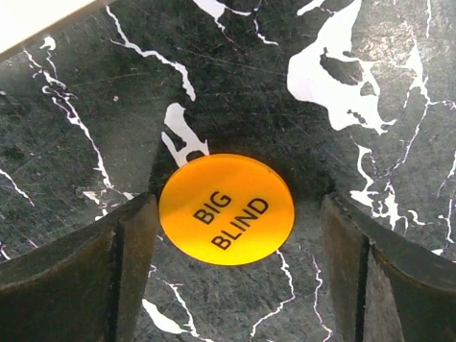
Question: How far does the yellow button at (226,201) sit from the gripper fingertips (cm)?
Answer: 0.6 centimetres

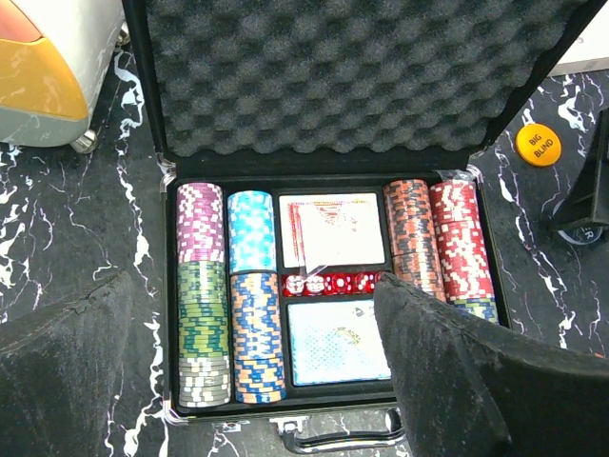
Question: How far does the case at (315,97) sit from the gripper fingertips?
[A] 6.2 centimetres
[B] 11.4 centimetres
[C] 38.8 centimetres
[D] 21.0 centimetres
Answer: [D] 21.0 centimetres

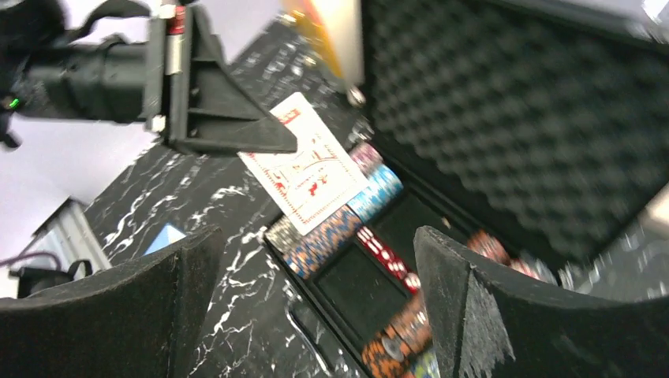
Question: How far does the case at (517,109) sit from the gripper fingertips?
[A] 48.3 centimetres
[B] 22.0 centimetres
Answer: [B] 22.0 centimetres

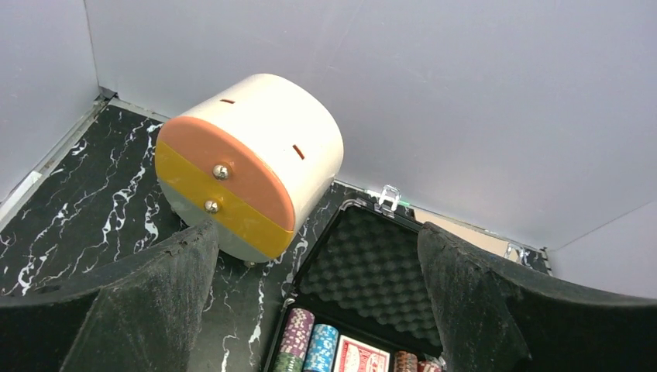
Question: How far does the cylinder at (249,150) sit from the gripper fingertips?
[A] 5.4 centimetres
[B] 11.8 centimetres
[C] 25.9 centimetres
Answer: [C] 25.9 centimetres

